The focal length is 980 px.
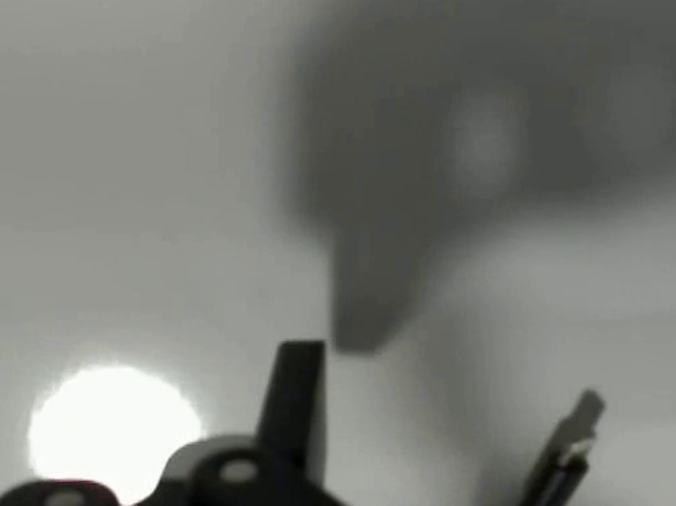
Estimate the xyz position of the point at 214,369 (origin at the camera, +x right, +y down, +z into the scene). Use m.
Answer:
(-0.022, 0.021, 0.181)

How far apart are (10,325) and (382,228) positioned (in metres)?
0.069

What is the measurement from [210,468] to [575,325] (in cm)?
8.1

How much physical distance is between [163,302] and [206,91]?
0.128 ft

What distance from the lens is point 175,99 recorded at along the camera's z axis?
0.545ft

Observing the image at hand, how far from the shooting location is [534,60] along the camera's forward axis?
15.9cm

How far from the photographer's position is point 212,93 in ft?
0.543

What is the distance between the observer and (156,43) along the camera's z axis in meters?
0.164

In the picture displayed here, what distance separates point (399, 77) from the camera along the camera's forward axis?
0.162 metres

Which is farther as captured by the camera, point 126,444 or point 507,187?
point 126,444

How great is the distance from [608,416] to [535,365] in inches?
0.68

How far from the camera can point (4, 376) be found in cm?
18.4

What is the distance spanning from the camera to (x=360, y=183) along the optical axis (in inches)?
6.60

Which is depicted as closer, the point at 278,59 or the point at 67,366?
the point at 278,59

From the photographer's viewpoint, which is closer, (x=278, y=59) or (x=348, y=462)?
(x=278, y=59)

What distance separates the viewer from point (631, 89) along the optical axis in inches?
6.25

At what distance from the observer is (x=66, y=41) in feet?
0.541

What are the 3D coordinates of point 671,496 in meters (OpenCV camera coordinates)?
(0.063, 0.046, 0.181)

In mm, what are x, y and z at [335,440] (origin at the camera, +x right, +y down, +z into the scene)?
(0, 35, 183)

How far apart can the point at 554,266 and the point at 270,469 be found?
0.243 feet

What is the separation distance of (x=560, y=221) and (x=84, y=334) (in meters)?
0.087
